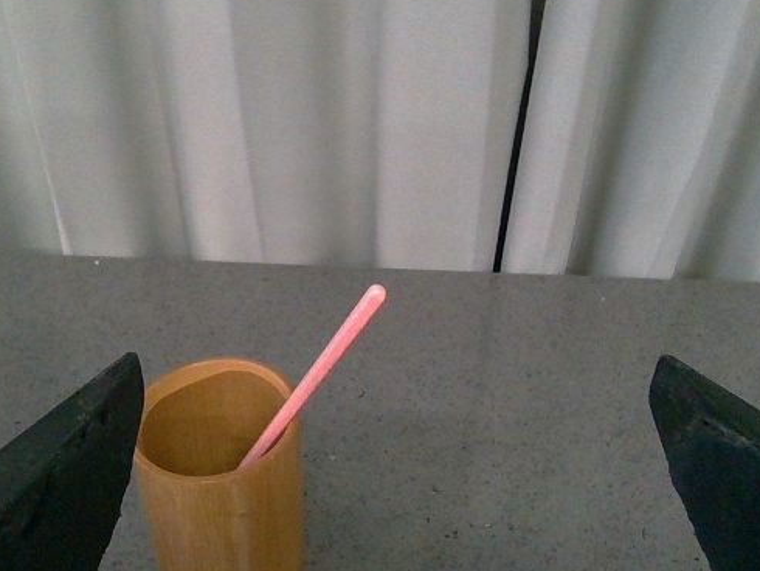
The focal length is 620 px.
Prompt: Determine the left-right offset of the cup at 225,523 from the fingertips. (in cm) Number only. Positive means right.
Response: -5.7

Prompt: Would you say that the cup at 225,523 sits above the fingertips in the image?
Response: no

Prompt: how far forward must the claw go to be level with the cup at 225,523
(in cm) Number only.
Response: 9.5

